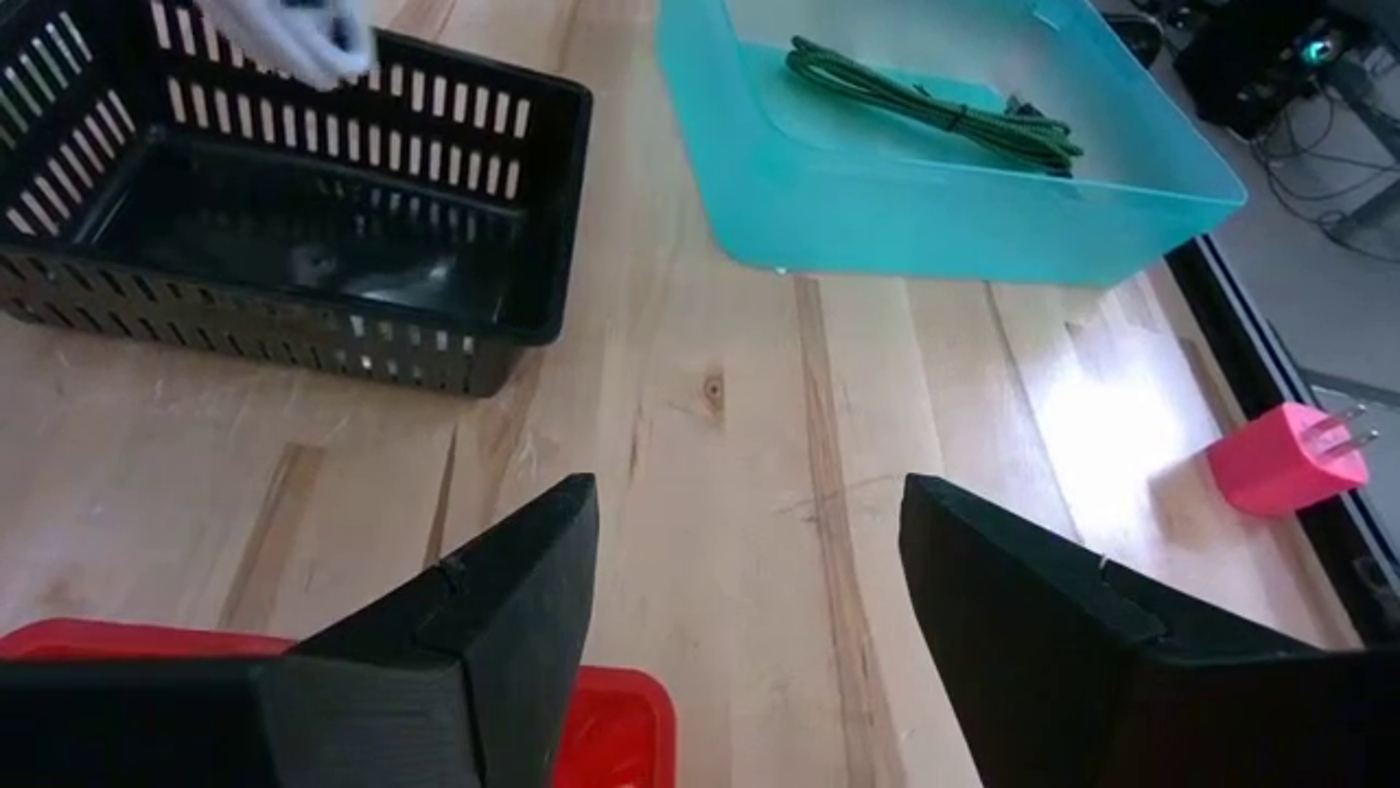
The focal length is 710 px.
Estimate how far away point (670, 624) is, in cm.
20.5
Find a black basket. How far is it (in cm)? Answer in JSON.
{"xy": [250, 217], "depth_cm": 23.6}
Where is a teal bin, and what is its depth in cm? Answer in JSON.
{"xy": [843, 189], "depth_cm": 26.3}
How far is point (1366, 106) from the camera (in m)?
2.639
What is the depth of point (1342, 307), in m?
2.366
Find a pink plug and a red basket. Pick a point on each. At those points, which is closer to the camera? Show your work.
Pink plug: pixel (1285, 462), depth: about 28.9 cm
Red basket: pixel (620, 729), depth: about 14.4 cm
Compare the depths: 14.4 < 28.9
Closer to the camera: red basket
